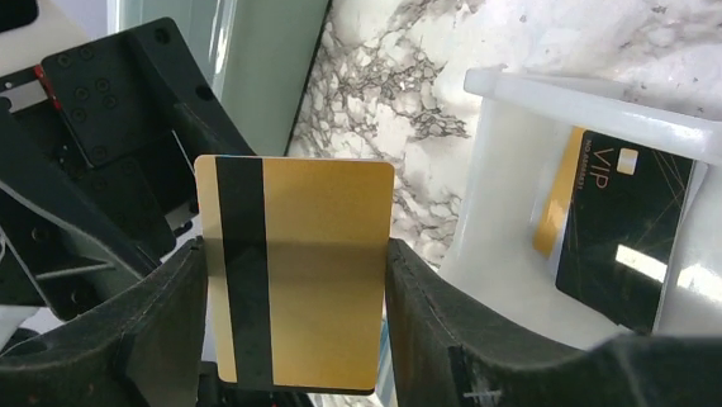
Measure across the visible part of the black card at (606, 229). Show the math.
Real size ~ 5.1 cm
Edge pixels: (567, 219), (671, 246)
Size in the image = sqrt((671 - 567)**2 + (246 - 219)**2) = 107 px
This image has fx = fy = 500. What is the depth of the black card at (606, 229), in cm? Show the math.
Distance = focal length * real size / size in the image = 500 * 5.1 / 107 = 23.8 cm
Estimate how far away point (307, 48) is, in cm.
55.6
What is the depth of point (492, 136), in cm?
26.5
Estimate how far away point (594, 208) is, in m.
0.241
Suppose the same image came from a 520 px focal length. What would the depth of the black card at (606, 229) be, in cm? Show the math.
Distance = focal length * real size / size in the image = 520 * 5.1 / 107 = 24.8 cm
